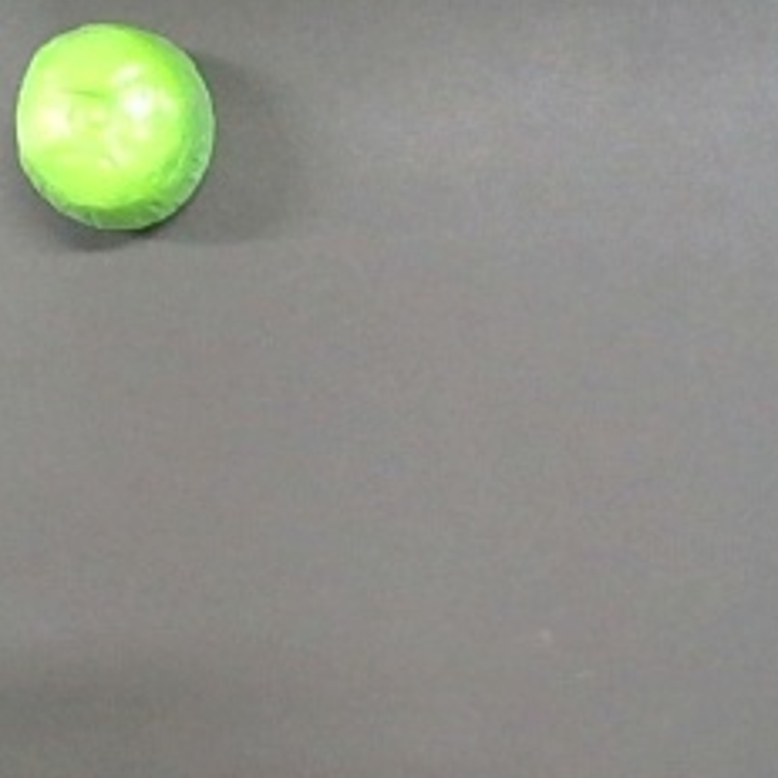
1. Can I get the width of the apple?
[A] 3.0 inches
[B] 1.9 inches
[A]
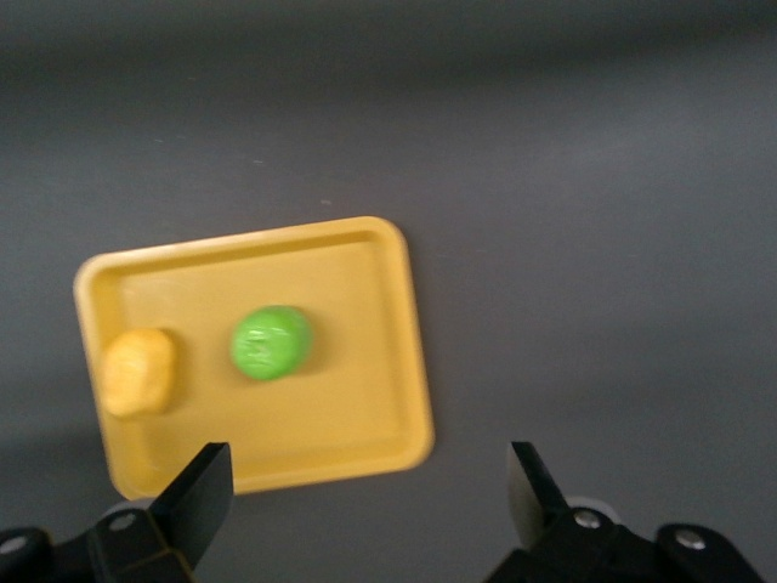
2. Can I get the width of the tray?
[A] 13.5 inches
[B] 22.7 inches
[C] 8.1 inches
[A]
